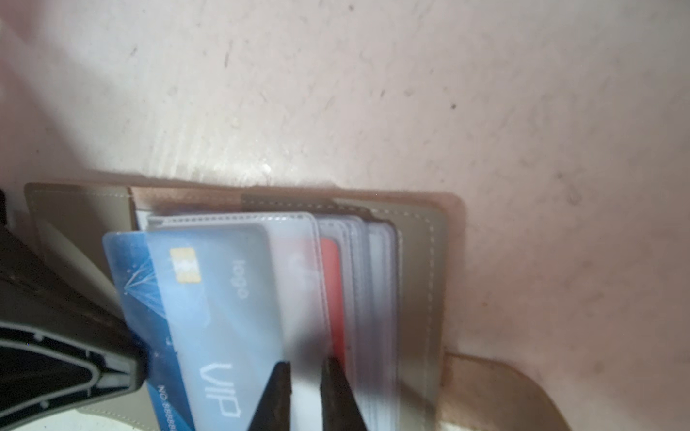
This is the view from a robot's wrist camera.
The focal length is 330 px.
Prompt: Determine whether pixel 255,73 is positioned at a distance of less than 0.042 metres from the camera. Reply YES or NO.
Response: NO.

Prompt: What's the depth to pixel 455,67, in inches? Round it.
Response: 3 inches from the camera.

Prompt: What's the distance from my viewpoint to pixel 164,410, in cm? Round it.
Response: Looks like 12 centimetres.

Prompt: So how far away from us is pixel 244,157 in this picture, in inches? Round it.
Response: About 4 inches.

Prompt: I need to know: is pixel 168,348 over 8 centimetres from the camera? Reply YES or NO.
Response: YES.

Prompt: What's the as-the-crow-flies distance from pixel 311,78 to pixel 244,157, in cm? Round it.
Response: It's about 3 centimetres.

